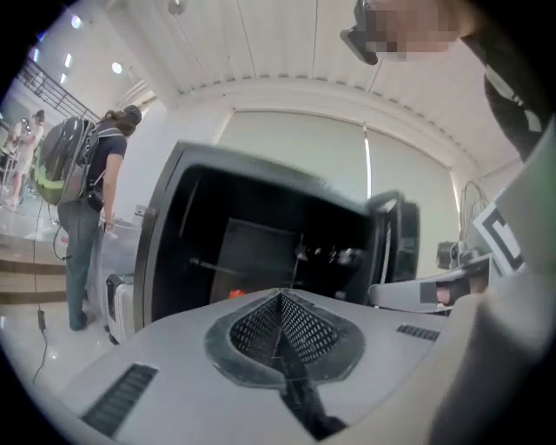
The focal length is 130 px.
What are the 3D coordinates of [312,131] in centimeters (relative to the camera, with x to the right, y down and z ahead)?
(37.6, -102.1, 125.6)

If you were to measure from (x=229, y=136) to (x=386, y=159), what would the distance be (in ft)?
5.99

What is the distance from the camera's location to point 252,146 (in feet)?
4.22

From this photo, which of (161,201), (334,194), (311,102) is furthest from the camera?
(311,102)

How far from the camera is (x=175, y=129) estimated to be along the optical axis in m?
1.20

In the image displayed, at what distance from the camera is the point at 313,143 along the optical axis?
122.9cm

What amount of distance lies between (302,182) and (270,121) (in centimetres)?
163.6

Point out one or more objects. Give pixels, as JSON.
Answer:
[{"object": "backpack", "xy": [83, 174]}]

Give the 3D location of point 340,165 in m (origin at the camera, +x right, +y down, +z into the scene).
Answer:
(0.620, -0.578, 1.167)

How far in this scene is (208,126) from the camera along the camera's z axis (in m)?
1.16

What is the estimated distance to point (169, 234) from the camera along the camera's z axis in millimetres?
154

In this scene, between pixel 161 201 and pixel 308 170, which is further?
pixel 308 170

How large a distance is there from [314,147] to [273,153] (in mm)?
427

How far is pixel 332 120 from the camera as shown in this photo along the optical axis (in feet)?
4.16

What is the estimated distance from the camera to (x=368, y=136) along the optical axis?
1200mm

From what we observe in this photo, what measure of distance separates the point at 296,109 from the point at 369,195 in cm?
130.1

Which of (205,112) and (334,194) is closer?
(334,194)

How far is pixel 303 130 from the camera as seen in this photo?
49.82 inches
